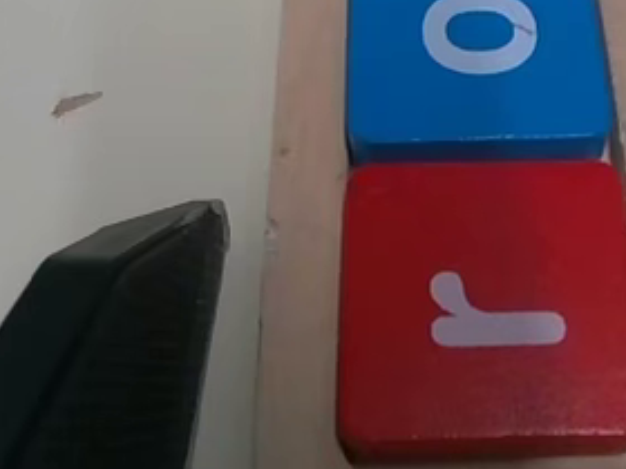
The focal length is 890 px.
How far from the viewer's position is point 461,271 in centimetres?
9.4

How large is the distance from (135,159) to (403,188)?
38 mm

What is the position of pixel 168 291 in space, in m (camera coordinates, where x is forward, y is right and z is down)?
(0.090, -0.014, 0.005)

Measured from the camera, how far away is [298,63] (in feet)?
0.378

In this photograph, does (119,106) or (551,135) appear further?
(119,106)

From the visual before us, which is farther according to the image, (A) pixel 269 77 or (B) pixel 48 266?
(A) pixel 269 77

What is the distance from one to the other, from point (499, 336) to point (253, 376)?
0.029 m

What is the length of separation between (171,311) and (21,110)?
4.9 cm

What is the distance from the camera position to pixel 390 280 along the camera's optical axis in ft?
0.309

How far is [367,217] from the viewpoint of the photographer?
0.098 m

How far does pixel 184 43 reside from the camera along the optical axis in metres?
0.126

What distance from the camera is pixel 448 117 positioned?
0.102 meters

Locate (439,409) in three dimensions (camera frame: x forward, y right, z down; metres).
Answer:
(0.088, 0.013, 0.017)

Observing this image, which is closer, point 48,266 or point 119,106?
point 48,266

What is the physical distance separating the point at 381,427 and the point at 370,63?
4.4 cm

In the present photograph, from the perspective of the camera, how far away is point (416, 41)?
108mm

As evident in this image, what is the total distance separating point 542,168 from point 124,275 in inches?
1.83

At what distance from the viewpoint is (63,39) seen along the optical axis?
129mm

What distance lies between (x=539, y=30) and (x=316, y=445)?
2.20 inches

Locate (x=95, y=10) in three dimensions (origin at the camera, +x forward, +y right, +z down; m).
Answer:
(0.131, -0.031, -0.033)

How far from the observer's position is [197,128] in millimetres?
119
